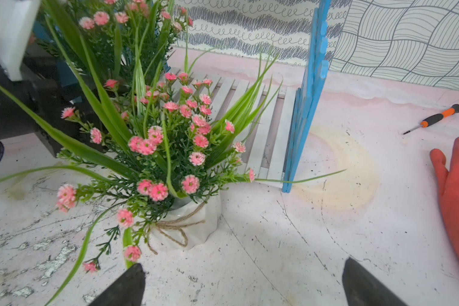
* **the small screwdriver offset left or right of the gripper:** right 33.6 centimetres
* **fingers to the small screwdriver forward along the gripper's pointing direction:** 28.9 centimetres
